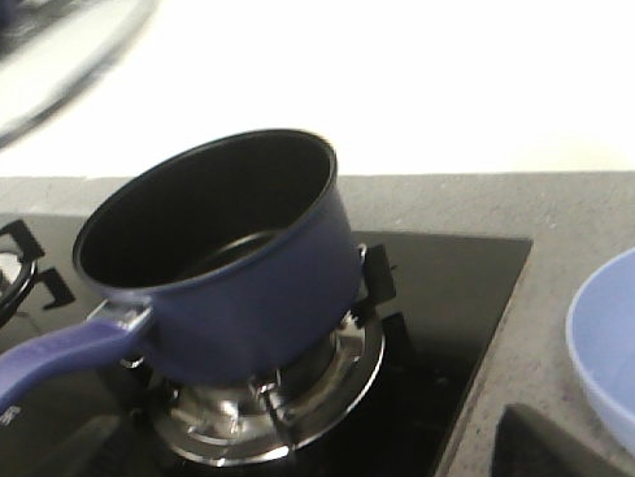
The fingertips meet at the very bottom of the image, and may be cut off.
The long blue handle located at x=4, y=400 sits 10.4 in from the camera.
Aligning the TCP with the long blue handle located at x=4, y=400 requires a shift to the left.
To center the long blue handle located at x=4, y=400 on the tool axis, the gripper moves 5.0 in to the left and 2.7 in down.
